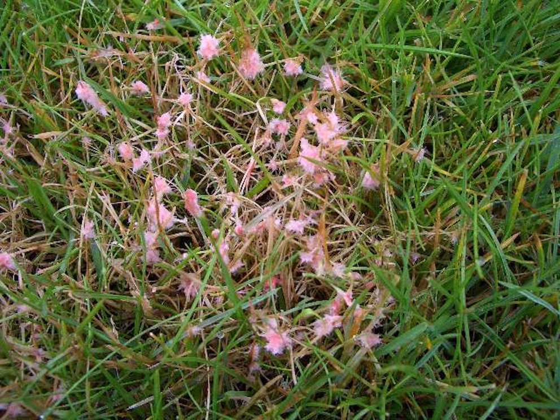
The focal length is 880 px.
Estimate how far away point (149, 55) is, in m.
0.337
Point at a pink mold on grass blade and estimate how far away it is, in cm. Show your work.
Location: (276, 338)
Edges: (268, 319), (281, 353)
Span in the image = sqrt((281 - 268)^2 + (353 - 319)^2) = 36 px
Real span ≈ 1.2 cm
Distance from the camera = focal length * real span / span in the image = 880 * 1.2 / 36 = 29.3 cm
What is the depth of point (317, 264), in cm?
30.0
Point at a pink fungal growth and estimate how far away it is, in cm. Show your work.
Location: (331, 132)
Edges: (326, 114), (336, 149)
Span in the image = sqrt((336 - 326)^2 + (149 - 114)^2) = 36 px
Real span ≈ 1.3 cm
Distance from the camera = focal length * real span / span in the image = 880 * 1.3 / 36 = 31.8 cm
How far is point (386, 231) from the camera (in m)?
0.312
